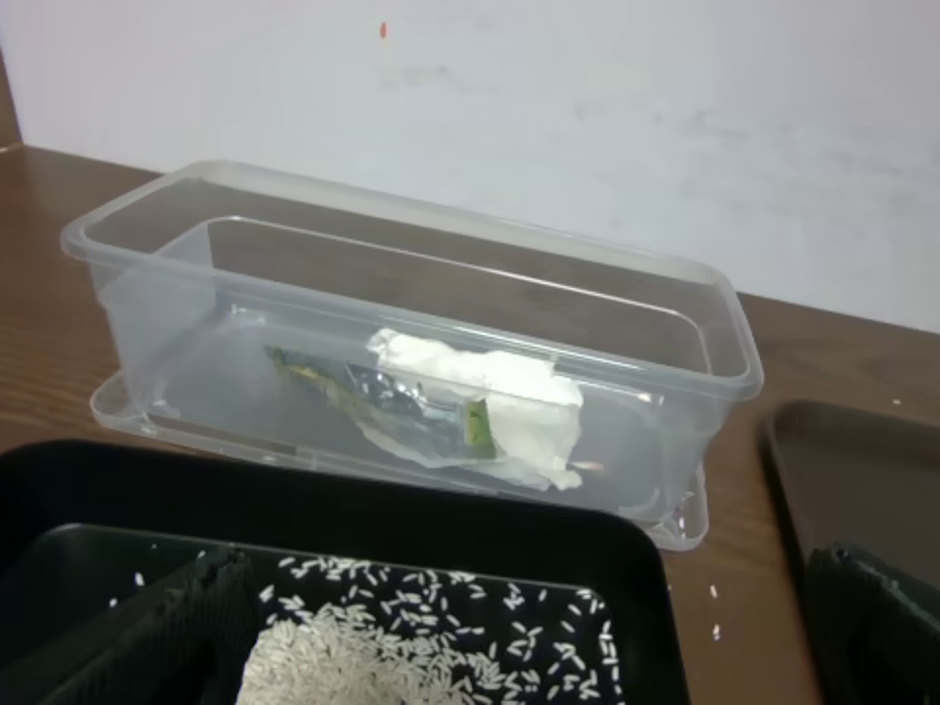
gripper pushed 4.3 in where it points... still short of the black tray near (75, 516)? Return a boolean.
true

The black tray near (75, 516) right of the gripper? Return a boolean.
false

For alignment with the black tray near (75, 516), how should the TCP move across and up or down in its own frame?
7.6 in left; 4.2 in down

